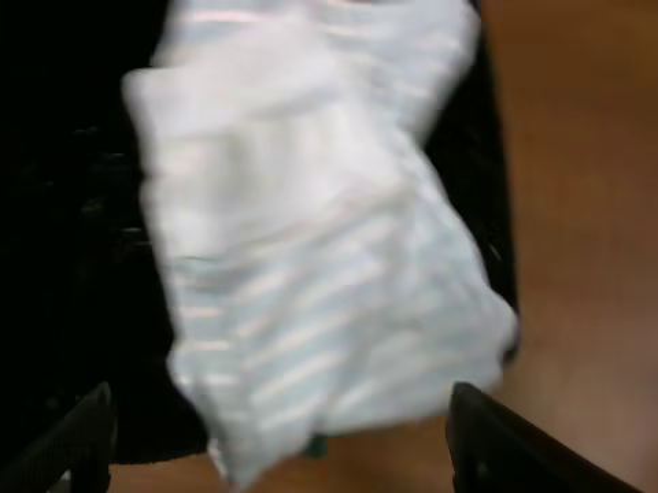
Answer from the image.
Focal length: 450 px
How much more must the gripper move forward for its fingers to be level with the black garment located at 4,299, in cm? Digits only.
6.4
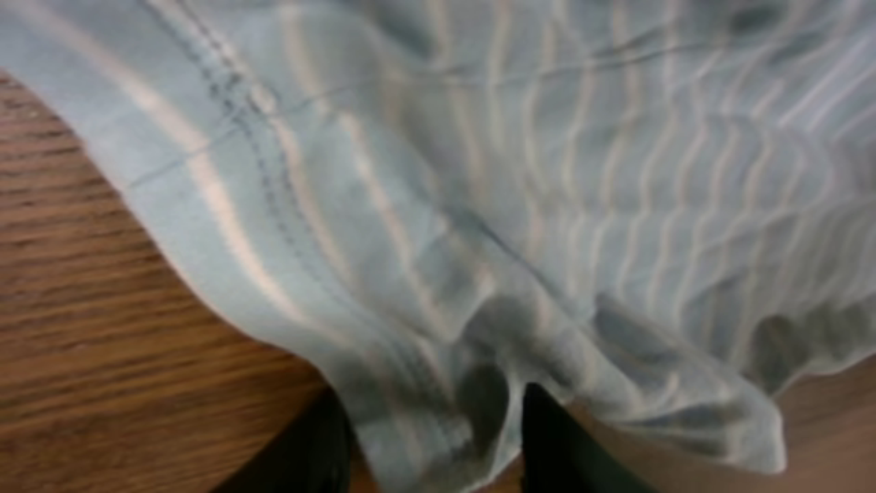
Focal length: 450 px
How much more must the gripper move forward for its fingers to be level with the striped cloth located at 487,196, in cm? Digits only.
1.0
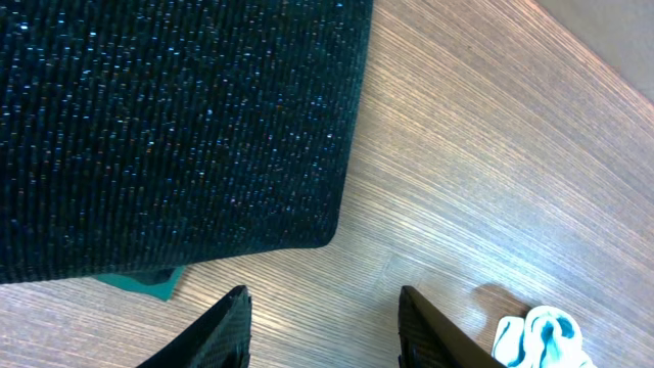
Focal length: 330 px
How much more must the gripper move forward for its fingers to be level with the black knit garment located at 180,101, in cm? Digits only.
3.8
